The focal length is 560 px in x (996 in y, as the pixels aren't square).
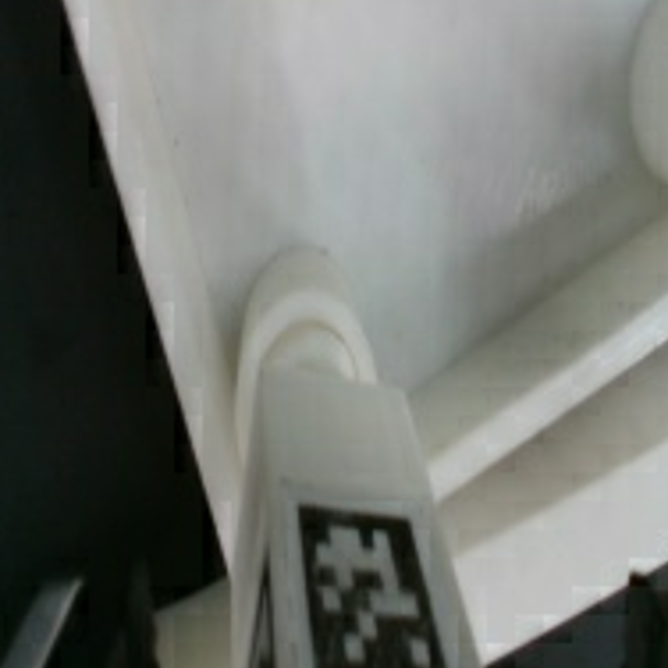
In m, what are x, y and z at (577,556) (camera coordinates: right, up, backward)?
(0.063, -0.032, -0.145)

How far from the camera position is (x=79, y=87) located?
13.7cm

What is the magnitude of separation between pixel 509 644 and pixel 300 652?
0.288 feet

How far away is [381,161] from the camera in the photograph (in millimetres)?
148

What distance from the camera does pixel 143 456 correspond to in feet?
0.512

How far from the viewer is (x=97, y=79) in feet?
0.371

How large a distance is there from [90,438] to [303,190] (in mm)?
69

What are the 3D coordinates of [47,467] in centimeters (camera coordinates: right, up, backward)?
(-7.6, -2.0, -15.3)

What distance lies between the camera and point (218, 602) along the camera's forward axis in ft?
0.526

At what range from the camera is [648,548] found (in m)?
0.147

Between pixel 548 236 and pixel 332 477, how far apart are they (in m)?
0.090

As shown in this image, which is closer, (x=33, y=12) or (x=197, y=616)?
(x=33, y=12)

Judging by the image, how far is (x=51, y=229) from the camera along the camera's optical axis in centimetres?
14.2

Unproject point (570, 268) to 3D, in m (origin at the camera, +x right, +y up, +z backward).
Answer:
(0.068, 0.011, -0.159)

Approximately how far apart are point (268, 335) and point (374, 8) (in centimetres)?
5.4

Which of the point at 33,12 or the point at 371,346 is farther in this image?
the point at 371,346

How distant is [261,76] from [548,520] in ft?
0.317

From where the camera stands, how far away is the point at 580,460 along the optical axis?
0.143m

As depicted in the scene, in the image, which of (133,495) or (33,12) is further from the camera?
(133,495)

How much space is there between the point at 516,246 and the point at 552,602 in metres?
0.055

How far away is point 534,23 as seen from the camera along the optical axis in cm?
14.6
